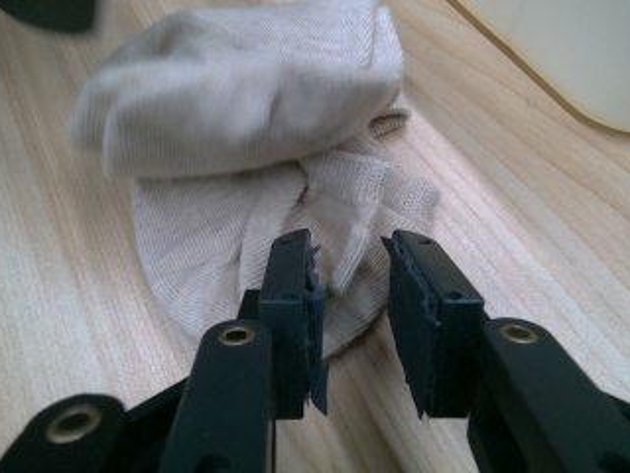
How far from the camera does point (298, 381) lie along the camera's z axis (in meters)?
0.064

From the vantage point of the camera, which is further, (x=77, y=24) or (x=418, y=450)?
(x=418, y=450)

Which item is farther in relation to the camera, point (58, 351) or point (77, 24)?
point (58, 351)

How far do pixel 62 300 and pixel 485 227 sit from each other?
0.120 meters

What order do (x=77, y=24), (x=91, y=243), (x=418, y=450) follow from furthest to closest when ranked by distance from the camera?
(x=91, y=243)
(x=418, y=450)
(x=77, y=24)

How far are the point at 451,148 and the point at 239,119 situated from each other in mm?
77

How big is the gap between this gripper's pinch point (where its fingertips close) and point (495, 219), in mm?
47

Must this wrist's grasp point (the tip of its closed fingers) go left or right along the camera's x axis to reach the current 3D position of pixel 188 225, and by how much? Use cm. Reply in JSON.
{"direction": "left", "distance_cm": 4.0}

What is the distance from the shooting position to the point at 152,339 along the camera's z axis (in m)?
0.111

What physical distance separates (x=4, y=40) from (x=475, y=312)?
19.2 centimetres

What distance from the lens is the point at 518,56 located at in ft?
0.481

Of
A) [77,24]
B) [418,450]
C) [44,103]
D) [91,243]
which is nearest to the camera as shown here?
[77,24]

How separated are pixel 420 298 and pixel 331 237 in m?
0.032

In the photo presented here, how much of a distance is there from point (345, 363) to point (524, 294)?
51 millimetres

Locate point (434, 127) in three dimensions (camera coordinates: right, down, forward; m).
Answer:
(0.039, -0.036, 0.139)

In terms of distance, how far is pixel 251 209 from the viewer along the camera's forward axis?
0.102m

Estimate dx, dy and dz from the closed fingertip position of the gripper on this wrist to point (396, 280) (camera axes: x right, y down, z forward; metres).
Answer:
(0.008, 0.003, -0.024)

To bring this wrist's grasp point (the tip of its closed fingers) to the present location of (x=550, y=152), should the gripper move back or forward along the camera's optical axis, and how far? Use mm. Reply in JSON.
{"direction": "forward", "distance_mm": 21}

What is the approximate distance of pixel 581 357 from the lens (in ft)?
0.350

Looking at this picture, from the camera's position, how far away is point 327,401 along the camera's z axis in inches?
4.08

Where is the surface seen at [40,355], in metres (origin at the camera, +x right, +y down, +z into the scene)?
(-0.071, 0.031, 0.110)

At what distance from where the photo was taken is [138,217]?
4.49 inches

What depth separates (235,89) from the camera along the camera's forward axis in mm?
83

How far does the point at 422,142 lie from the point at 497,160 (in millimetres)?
24

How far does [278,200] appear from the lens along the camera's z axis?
0.102m

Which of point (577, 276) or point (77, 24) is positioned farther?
point (577, 276)

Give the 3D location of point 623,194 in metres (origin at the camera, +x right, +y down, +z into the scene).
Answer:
(0.092, -0.013, 0.126)
